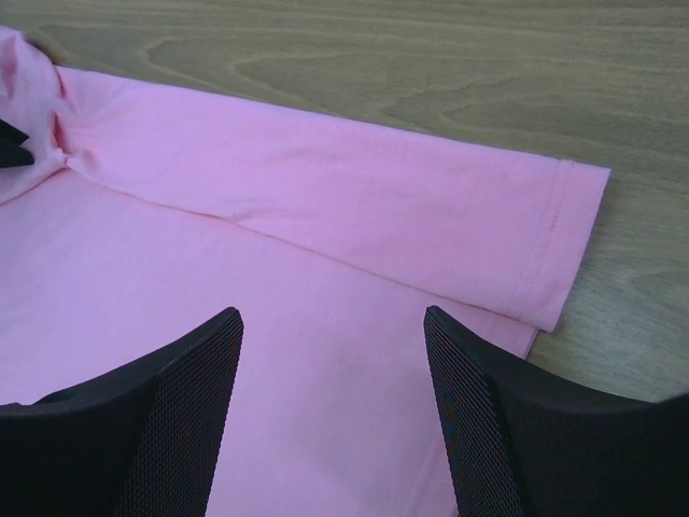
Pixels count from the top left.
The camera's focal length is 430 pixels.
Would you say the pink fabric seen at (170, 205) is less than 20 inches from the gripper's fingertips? Yes.
